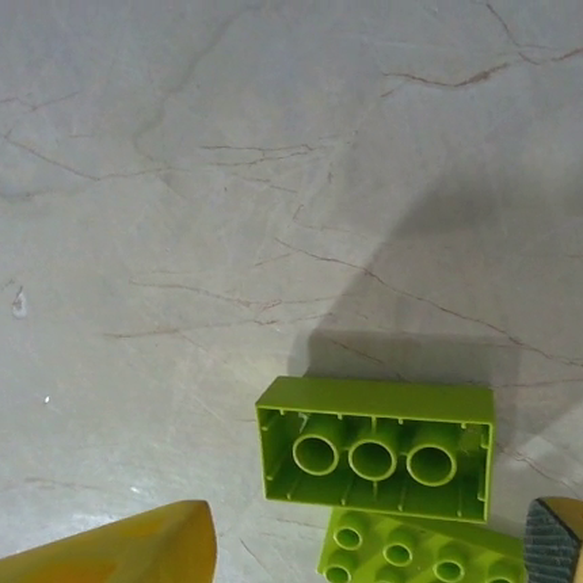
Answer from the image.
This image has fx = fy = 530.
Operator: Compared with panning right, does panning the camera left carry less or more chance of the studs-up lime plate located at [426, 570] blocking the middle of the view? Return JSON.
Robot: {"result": "less"}
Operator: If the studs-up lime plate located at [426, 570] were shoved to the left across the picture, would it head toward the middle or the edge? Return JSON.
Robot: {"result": "the middle"}
